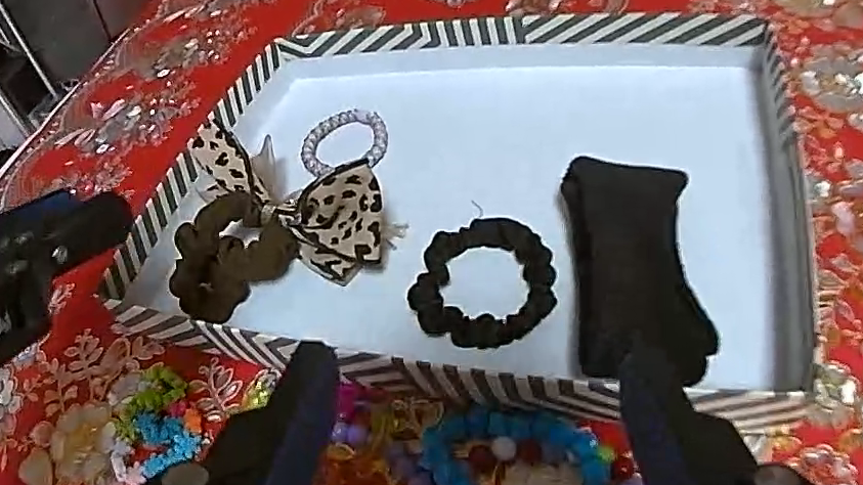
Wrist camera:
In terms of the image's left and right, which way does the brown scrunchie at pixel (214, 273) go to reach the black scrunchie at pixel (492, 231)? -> right
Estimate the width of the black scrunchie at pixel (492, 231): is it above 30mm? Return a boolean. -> true
